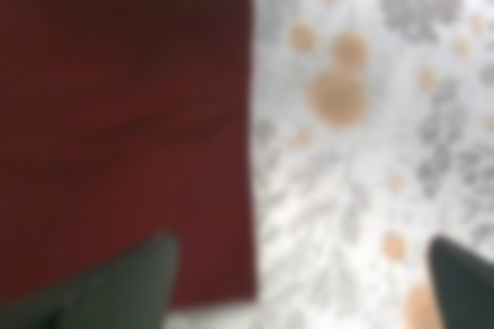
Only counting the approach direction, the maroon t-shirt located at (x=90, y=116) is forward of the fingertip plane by one hundred forty-one millimetres.
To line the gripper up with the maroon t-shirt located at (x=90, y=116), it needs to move one hundred thirty-six millimetres left.
